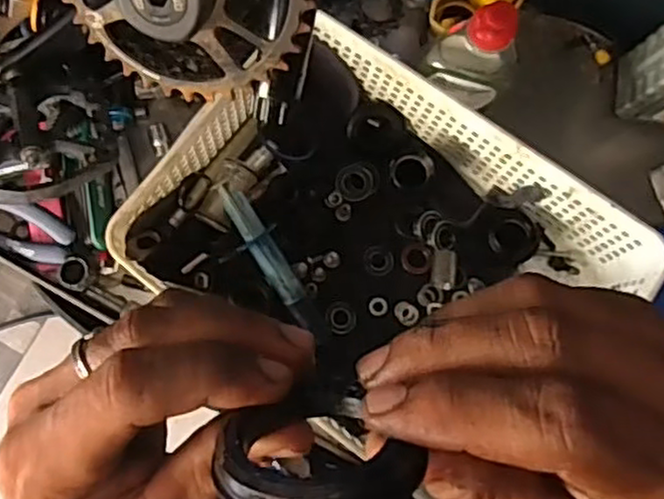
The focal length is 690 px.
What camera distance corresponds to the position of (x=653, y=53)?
559 millimetres

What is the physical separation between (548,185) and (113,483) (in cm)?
40.7

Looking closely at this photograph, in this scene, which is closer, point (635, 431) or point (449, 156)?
point (635, 431)

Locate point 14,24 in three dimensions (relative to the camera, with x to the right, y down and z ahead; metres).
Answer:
(-0.268, -0.189, 0.544)

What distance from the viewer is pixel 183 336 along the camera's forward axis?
213 mm

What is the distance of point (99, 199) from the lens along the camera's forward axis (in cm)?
53.3

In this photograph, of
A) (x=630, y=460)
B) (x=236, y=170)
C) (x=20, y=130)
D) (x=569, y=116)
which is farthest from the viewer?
(x=569, y=116)

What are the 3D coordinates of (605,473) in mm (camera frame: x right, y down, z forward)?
(63, 51, 177)

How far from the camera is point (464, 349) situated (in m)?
0.195

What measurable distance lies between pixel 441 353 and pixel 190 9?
0.203 m

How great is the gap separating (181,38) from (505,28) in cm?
23.9

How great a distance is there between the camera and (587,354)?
19.1cm

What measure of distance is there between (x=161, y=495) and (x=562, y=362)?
12.9cm

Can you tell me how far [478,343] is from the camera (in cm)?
19.4

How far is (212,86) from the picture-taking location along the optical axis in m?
0.367

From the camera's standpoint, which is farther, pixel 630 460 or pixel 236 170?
pixel 236 170

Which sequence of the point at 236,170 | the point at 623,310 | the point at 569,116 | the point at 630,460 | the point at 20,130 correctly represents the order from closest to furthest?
the point at 630,460, the point at 623,310, the point at 20,130, the point at 236,170, the point at 569,116

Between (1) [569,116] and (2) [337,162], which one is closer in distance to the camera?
(2) [337,162]

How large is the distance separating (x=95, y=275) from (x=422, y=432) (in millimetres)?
412

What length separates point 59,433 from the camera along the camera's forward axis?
0.655 ft

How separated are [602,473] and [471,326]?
0.148 ft

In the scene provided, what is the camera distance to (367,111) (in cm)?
57.8

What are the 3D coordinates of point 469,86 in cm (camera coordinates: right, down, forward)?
(10.3, -12.5, 53.1)
